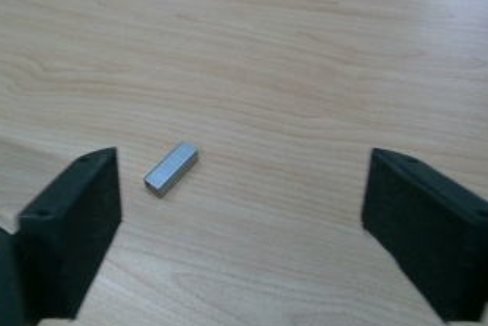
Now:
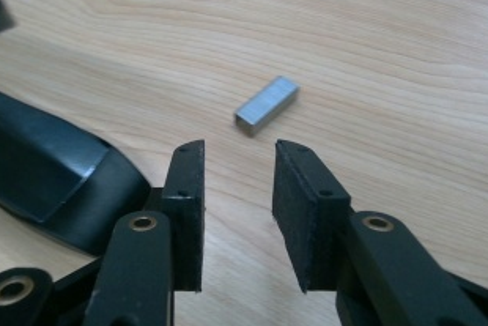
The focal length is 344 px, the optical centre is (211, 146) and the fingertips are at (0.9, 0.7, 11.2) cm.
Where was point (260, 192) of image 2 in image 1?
[167, 247]
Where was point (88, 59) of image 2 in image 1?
[16, 136]
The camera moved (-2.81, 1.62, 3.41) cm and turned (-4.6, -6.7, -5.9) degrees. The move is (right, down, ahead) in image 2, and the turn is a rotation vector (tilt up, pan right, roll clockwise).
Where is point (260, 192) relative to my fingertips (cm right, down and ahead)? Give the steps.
Same point in image 1: (167, 247)
Lens distortion: small
Without the rotation = (167, 247) rotated by (4.6, 6.7, 5.9) degrees = (199, 214)
Parallax in x = 199 - 260 = -61 px
Pixels from centre = 199 - 211 = -12 px
Depth = (focal length * move right - pixels from centre * move ahead) / parallax = (344 * (-2.81) - (-12) * 3.41) / (-61) = (-966.64 - (-40.92)) / (-61) = -925.72 / (-61) = 15.2 cm
Right of the camera = (x - centre x) * depth / focal length = (260 - 211) * 15.2 / 344 = 2.2 cm
Down from the camera = (y - centre y) * depth / focal length = (192 - 146) * 15.2 / 344 = 2.0 cm
From the fingertips = (right, down, depth) - fingertips = (2.2, 2.0, 15.2) - (0.9, 0.7, 11.2) = (1.3, 1.3, 4.0) cm
If I closed now, would that point be between the fingertips? no
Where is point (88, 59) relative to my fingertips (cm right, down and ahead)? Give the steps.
Same point in image 1: (16, 136)
Lens distortion: small
Without the rotation = (16, 136) rotated by (4.6, 6.7, 5.9) degrees = (68, 93)
Parallax in y = 93 - 59 = 34 px
Pixels from centre = 93 - 146 = -53 px
Depth = (focal length * move down - pixels from centre * move ahead) / parallax = (344 * 1.62 - (-53) * 3.41) / 34 = (557.28 - (-180.73)) / 34 = 738.01 / 34 = 21.7 cm
Right of the camera = (x - centre x) * depth / focal length = (88 - 211) * 21.7 / 344 = -7.8 cm
Down from the camera = (y - centre y) * depth / focal length = (59 - 146) * 21.7 / 344 = -5.5 cm
From the fingertips = (right, down, depth) - fingertips = (-7.8, -5.5, 21.7) - (0.9, 0.7, 11.2) = (-8.7, -6.2, 10.5) cm
If I closed now, would that point be between the fingertips? no
